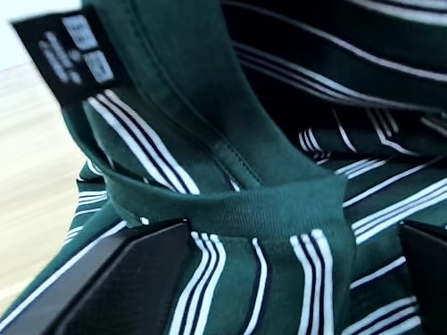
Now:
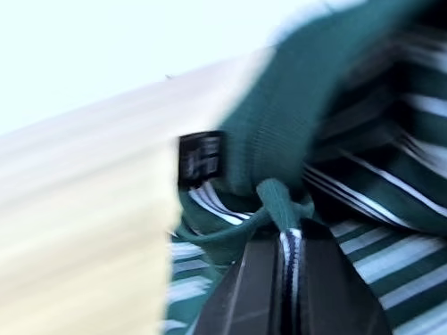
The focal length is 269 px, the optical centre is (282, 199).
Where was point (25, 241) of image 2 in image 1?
out of view
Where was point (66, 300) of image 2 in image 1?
out of view
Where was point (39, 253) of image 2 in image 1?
out of view
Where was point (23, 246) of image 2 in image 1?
out of view
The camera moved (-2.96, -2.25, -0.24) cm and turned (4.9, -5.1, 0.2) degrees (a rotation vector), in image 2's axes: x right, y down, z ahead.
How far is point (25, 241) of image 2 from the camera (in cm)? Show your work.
Match in image 1: out of view, so can't triangulate
Estimated depth ≈ 21.6 cm
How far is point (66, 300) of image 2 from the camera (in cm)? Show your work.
Match in image 1: out of view, so can't triangulate
Estimated depth ≈ 15.8 cm
